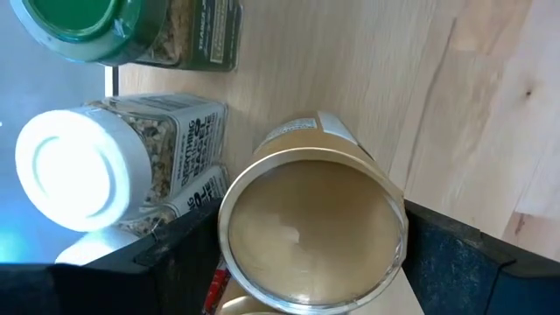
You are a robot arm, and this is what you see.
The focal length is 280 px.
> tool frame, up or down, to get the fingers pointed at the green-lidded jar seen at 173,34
Up.
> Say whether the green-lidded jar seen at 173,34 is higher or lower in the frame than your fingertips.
Higher.
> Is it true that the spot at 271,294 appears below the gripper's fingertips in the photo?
Yes.
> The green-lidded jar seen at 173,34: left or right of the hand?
Left.
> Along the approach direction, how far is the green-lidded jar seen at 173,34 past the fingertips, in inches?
Approximately 0.5 in.
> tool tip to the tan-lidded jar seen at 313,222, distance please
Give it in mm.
Approximately 24 mm.
